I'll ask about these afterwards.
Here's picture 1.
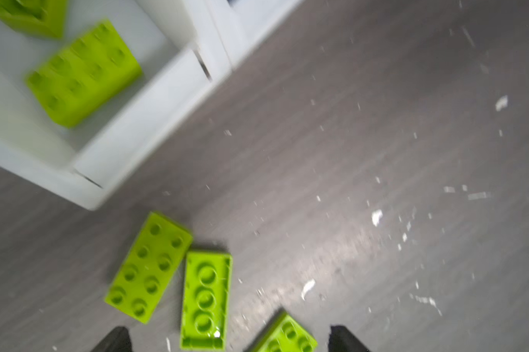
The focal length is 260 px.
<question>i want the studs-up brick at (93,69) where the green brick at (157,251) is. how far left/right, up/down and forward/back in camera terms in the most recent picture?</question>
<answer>0.037 m to the right, 0.108 m down, 0.011 m forward</answer>
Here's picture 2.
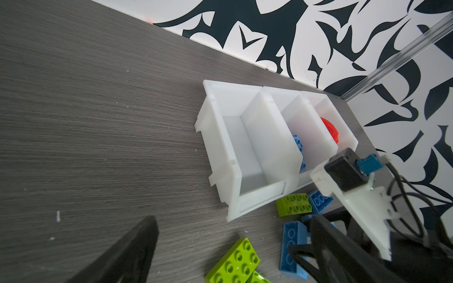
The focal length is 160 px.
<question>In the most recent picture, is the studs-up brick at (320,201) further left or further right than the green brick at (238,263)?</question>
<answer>Right</answer>
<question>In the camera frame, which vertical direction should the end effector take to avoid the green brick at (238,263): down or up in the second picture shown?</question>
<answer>Up</answer>
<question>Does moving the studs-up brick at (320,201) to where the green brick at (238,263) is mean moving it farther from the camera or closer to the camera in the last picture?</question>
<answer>Closer</answer>
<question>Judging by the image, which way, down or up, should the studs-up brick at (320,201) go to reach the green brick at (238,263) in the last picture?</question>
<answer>Down</answer>
